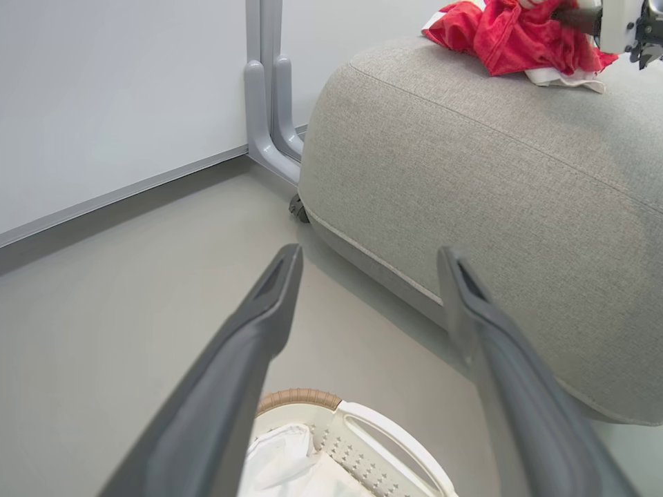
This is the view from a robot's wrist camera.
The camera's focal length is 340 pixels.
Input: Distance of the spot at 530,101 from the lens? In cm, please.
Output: Estimated at 34.6 centimetres.
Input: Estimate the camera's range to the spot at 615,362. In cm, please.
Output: The camera is 30.6 centimetres from the spot at 615,362.
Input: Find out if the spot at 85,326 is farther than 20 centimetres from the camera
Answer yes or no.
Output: yes
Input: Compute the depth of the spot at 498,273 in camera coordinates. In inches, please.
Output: 14.1 inches or so.
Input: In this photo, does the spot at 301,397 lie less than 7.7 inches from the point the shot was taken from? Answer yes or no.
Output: no
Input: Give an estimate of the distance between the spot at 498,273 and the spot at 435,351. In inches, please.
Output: 8.5 inches
